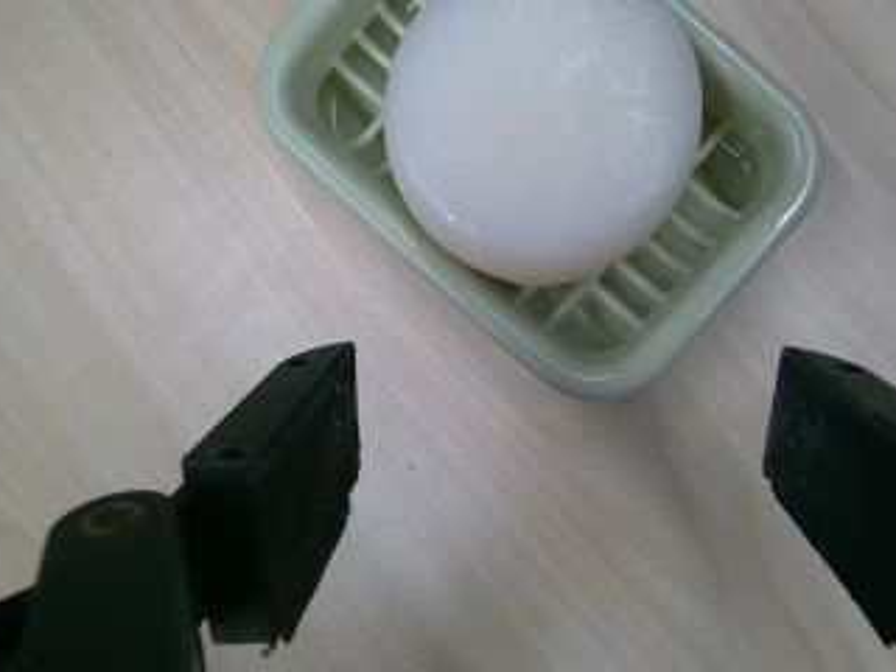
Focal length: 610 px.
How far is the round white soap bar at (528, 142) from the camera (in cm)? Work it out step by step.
Real span ≈ 6.2 cm
Opposite edges: (387, 142), (698, 142)
Span in the image = 698 − 387 = 311 px
Depth = focal length × real span ÷ span in the image = 610 × 6.2 ÷ 311 = 12.2 cm
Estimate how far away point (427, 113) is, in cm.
12.1
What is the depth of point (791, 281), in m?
0.164
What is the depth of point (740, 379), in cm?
16.6
